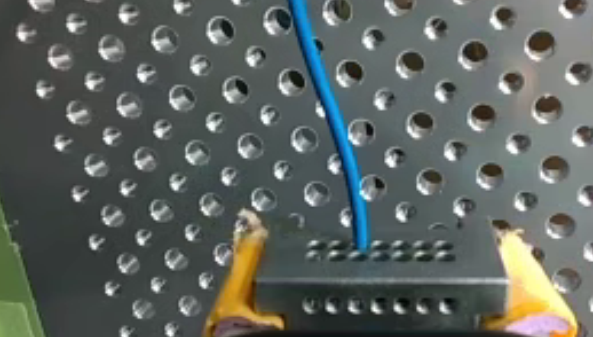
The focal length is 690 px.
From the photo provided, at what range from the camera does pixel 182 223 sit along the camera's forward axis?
260mm

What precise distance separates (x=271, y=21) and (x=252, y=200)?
0.064m

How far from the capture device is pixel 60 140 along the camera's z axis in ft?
0.866

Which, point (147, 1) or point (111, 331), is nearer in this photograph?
point (147, 1)

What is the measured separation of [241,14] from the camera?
226 millimetres

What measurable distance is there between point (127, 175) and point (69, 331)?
78 mm

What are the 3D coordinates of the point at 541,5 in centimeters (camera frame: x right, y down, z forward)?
(7.3, -4.8, 19.8)

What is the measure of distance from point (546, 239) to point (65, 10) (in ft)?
0.587

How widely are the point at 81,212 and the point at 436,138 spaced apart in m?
0.138

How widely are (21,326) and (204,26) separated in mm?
155

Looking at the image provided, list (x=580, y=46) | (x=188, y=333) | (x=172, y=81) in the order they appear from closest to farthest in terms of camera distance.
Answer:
(x=580, y=46) → (x=172, y=81) → (x=188, y=333)

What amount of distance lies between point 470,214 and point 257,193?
0.247 feet

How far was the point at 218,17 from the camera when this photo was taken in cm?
22.8

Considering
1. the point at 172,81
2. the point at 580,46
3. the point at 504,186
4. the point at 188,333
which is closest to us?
the point at 580,46

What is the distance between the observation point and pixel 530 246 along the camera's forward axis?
22.5cm

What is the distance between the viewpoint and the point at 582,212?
21.6 centimetres

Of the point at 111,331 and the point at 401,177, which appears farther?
the point at 111,331

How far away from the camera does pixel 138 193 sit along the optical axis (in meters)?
0.261

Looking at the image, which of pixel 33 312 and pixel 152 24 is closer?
pixel 152 24

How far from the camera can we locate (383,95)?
8.89 inches

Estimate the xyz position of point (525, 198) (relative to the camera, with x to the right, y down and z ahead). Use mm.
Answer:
(76, 10, 223)

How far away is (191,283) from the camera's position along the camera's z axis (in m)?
0.269

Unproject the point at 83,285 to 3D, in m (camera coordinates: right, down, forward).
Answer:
(-0.083, 0.046, 0.283)
